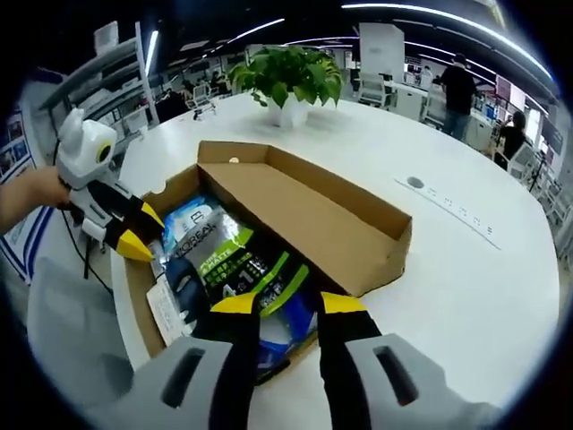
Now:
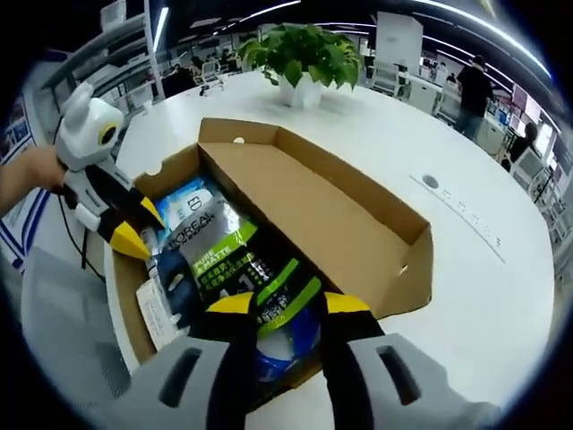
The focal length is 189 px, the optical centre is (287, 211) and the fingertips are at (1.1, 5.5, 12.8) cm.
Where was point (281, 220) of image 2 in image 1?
[274, 224]
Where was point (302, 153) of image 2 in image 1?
[292, 168]
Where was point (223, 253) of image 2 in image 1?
[225, 255]
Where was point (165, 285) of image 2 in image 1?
[173, 287]
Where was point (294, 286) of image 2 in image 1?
[287, 274]
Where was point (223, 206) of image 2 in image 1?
[223, 217]
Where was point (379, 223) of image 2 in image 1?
[365, 224]
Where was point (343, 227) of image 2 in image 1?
[329, 227]
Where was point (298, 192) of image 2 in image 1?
[289, 201]
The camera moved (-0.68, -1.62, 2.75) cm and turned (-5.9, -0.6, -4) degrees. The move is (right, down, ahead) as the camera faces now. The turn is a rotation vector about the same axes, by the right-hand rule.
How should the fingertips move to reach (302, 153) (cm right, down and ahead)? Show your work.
Match in image 1: (292, 168)
Lens distortion: small
Without the rotation = (292, 168) rotated by (5.9, 0.6, 4) degrees = (298, 148)
Disparity in y = 148 - 153 = -5 px, too small to triangulate
Depth by eye ≈ 30.3 cm
Right of the camera ≈ 2.5 cm
Down from the camera ≈ -9.7 cm
From the fingertips = (right, down, depth) - fingertips = (2.5, -9.7, 30.3) - (1.1, 5.5, 12.8) = (1.4, -15.2, 17.5) cm
Between the fingers? no
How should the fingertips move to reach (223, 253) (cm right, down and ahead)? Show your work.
Match in image 1: (225, 255)
Lens distortion: small
Without the rotation = (225, 255) rotated by (5.9, 0.6, 4) degrees = (226, 231)
Disparity in y = 231 - 253 = -22 px
Pixels from centre = 231 - 211 = 20 px
Depth = (focal length × move down - pixels from centre × move ahead) / disparity = (189 × (-1.62) - 20 × 2.75) / (-22) = (-306.18 - 55) / (-22) = -361.18 / (-22) = 16.4 cm
Right of the camera ≈ -5.9 cm
Down from the camera ≈ 3.9 cm
From the fingertips = (right, down, depth) - fingertips = (-5.9, 3.9, 16.4) - (1.1, 5.5, 12.8) = (-7.0, -1.6, 3.6) cm
Between the fingers? no
